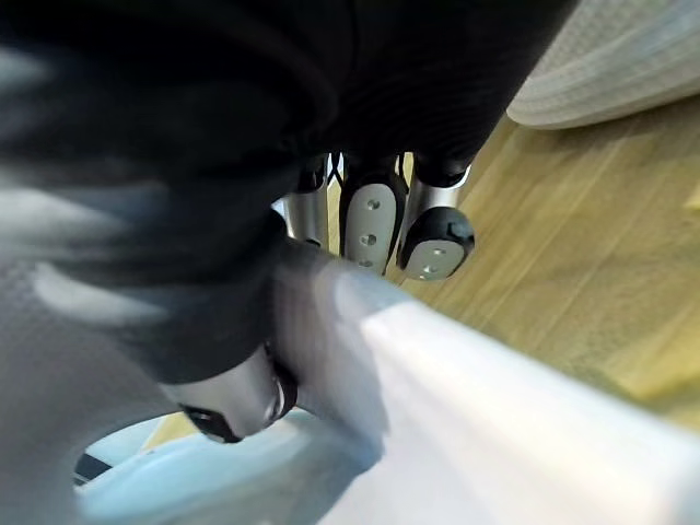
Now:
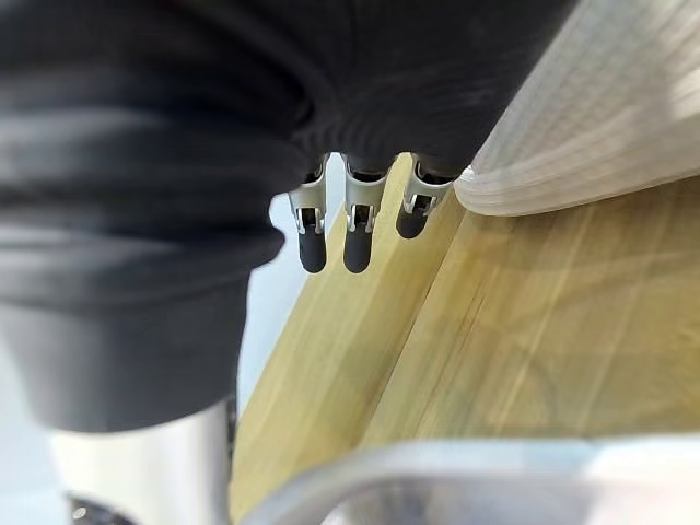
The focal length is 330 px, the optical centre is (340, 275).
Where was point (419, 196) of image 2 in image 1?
on the gripper
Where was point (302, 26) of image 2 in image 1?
on the gripper
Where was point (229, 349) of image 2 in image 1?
on the gripper
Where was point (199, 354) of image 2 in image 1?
on the gripper
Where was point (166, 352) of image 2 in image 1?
on the gripper
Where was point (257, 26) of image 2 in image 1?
on the gripper
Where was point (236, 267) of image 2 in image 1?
on the gripper
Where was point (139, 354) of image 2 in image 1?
on the gripper
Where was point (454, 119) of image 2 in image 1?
on the gripper
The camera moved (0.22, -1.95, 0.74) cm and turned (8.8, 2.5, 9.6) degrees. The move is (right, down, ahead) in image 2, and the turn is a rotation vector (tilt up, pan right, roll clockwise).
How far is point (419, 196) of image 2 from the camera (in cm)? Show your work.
Match in image 1: it moves with the camera, so can't triangulate
Depth ≈ 12.5 cm
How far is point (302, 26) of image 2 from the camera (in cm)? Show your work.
Match in image 1: it moves with the camera, so can't triangulate
Depth ≈ 4.2 cm
